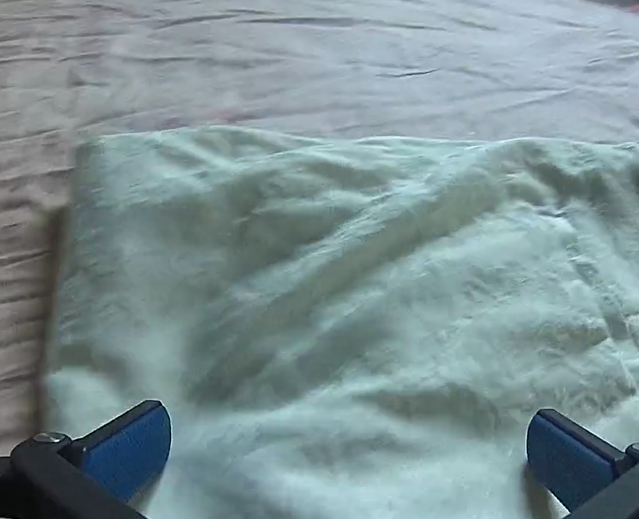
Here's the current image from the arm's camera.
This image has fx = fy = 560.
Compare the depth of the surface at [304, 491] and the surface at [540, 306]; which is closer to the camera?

It's the surface at [304, 491].

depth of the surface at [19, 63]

That's 312 mm.

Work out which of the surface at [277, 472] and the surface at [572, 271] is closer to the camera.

That's the surface at [277, 472].

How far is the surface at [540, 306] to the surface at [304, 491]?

~100 mm

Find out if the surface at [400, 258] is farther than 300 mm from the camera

No.

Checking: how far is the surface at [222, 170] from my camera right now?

That's 196 mm.

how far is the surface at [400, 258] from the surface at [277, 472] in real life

Around 83 mm.

